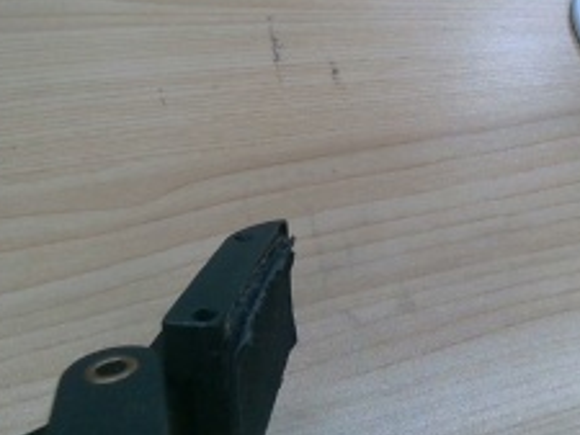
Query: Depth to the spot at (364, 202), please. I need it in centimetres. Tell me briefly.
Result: The camera depth at the spot at (364, 202) is 17.5 centimetres.
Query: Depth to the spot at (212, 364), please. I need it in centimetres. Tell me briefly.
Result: The camera depth at the spot at (212, 364) is 7.1 centimetres.
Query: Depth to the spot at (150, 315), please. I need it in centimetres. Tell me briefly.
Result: The camera depth at the spot at (150, 315) is 15.5 centimetres.
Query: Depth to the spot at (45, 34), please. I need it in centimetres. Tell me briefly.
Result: The camera depth at the spot at (45, 34) is 22.7 centimetres.
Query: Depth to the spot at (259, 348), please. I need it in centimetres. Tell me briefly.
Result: The camera depth at the spot at (259, 348) is 8.1 centimetres.
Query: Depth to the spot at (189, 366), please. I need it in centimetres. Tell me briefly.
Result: The camera depth at the spot at (189, 366) is 7.2 centimetres.
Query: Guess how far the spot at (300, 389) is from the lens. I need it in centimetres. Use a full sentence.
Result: Seen from the camera, the spot at (300, 389) lies at a depth of 14.1 centimetres.
